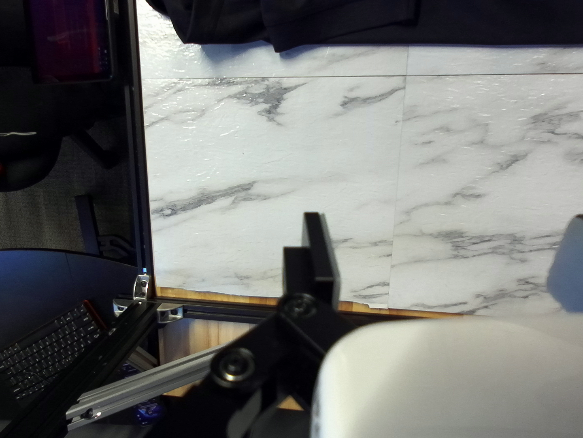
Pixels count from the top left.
**I need the actual distance from the spot at (577,256) to the spot at (4,28), not the on-screen one. (Unit: centimetres) Reply in plain English.**
distance from the spot at (577,256) to the spot at (4,28) is roughly 104.6 cm

**I need the actual distance from the spot at (103,179) to the spot at (379,152), not the on-screen one. (Unit: centimetres) Reply in plain English.**
distance from the spot at (103,179) to the spot at (379,152) is roughly 122.7 cm

**I need the actual distance from the spot at (571,120) to the spot at (250,355), not the on-screen one. (Unit: centimetres) Reply in plain English.**
distance from the spot at (571,120) to the spot at (250,355) is roughly 49.7 cm

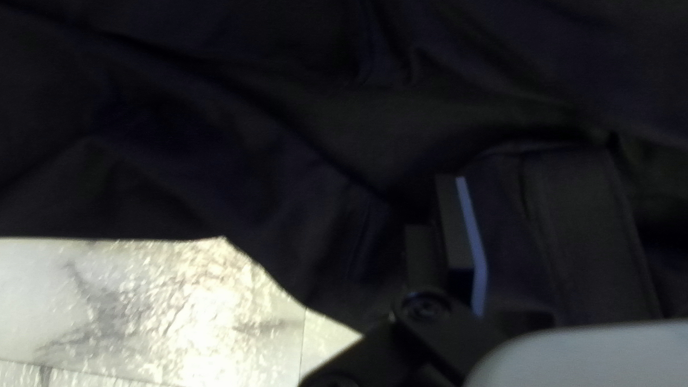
**I need the actual distance from the spot at (614,278) to the spot at (217,168), not the on-screen one. (Unit: centimetres) Reply in plain English.**
distance from the spot at (614,278) to the spot at (217,168) is roughly 16.7 cm

**I need the actual distance from the spot at (10,284) to the spot at (328,142), not the on-screen one. (Unit: centimetres) Reply in plain English.**
distance from the spot at (10,284) to the spot at (328,142) is roughly 17.6 cm

**I need the actual distance from the spot at (31,110) to the spot at (661,279), not the on-screen one. (Unit: centimetres) Reply in plain English.**
distance from the spot at (31,110) to the spot at (661,279) is roughly 27.9 cm

